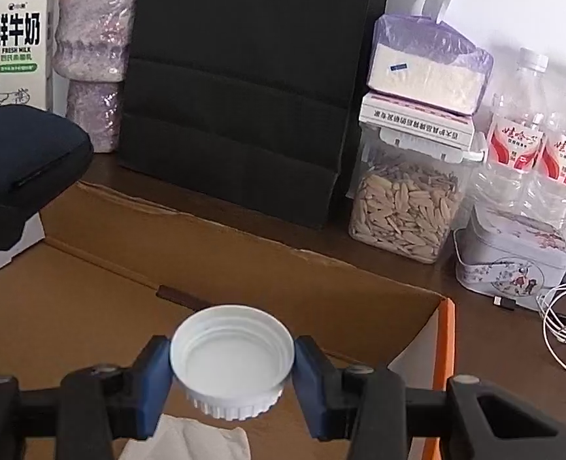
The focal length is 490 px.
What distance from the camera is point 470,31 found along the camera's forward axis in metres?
0.461

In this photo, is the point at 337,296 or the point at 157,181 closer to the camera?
the point at 337,296

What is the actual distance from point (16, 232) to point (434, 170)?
14.20 inches

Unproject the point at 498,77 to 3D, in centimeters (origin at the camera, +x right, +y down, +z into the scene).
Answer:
(23.1, -16.0, 46.3)

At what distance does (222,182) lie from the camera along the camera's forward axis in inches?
19.82

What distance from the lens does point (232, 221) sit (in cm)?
47.3

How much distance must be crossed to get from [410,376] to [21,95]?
0.506 m

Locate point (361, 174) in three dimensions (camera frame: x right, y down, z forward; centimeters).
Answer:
(7.4, -5.2, 45.3)

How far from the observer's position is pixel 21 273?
12.81 inches

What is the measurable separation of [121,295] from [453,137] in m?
0.284

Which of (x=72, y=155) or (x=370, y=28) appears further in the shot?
(x=370, y=28)

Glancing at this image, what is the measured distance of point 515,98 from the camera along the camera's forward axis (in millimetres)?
453

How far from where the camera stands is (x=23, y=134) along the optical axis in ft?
0.625

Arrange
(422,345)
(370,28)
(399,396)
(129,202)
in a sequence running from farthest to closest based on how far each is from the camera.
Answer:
1. (370,28)
2. (129,202)
3. (422,345)
4. (399,396)

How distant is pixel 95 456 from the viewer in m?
0.061

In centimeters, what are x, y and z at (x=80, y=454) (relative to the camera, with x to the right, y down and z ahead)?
(-2.9, 3.3, 6.1)

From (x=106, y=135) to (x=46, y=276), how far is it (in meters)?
0.275

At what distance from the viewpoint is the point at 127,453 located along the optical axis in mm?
209

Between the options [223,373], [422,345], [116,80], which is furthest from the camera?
[116,80]

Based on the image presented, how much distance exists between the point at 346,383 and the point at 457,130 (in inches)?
12.51

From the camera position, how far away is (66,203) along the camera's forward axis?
0.344m

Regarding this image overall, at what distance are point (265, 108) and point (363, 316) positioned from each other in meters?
0.244

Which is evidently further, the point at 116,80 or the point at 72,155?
the point at 116,80
